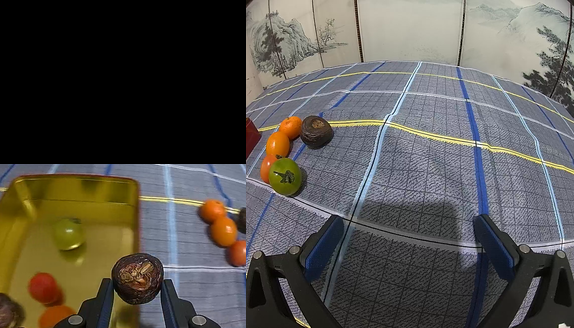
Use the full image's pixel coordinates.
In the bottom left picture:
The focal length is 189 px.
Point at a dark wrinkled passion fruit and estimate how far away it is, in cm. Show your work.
Position in the image: (137, 277)
Opposite edges: (131, 254), (146, 303)
Span in pixels = sqrt((146 - 131)^2 + (303 - 254)^2) = 51 px
Physical span ≈ 3.3 cm
Distance = focal length * physical span / span in pixels = 189 * 3.3 / 51 = 12.2 cm
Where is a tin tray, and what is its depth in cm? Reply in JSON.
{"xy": [80, 192], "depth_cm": 24.6}
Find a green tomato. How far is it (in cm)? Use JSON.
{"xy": [68, 233], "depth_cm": 19.4}
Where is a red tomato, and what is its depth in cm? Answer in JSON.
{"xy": [43, 286], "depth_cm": 15.8}
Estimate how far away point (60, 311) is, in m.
0.143
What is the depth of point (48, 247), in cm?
21.4
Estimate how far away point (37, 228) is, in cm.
22.7
